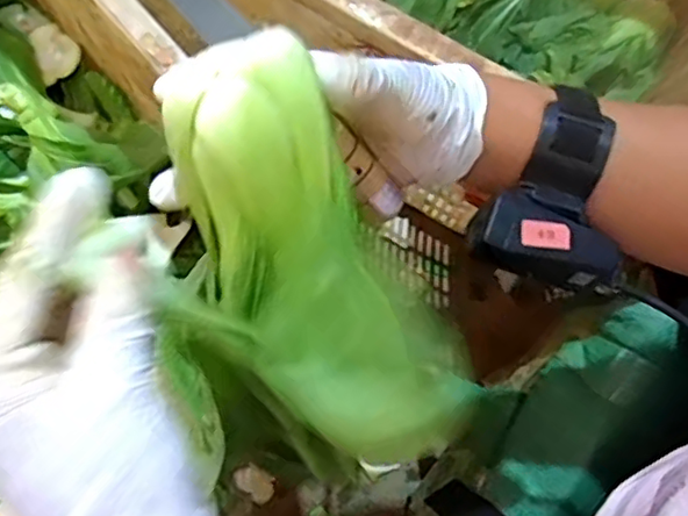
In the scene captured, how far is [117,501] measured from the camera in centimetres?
20.2

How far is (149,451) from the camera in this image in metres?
0.211

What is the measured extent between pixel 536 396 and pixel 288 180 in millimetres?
359

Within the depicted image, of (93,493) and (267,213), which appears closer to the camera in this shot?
(93,493)

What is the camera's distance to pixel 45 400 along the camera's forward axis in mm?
209

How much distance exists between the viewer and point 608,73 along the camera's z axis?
82.2 cm

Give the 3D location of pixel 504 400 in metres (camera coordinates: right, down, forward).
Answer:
(0.132, 0.117, 0.570)

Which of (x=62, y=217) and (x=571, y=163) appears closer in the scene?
(x=62, y=217)

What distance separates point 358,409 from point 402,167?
0.501ft

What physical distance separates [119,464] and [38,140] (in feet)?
1.483

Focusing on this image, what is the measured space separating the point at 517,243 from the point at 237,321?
14.4 centimetres

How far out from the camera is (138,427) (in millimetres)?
210

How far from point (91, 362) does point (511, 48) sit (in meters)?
0.756

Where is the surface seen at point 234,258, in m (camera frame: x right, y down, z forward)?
(-0.044, 0.000, 0.273)

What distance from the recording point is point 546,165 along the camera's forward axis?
342 mm

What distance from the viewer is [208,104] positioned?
0.831ft

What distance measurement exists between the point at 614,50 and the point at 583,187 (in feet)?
1.790

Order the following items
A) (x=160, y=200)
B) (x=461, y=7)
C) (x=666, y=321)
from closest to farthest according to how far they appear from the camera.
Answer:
(x=160, y=200), (x=666, y=321), (x=461, y=7)

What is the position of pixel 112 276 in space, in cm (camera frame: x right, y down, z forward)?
(-8.0, 0.6, 23.1)

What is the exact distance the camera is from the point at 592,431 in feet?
1.715

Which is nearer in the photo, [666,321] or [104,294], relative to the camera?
[104,294]

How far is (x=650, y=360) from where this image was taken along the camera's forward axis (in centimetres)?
50.4

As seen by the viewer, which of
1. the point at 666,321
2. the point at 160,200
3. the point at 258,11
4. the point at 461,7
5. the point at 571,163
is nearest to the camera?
the point at 160,200
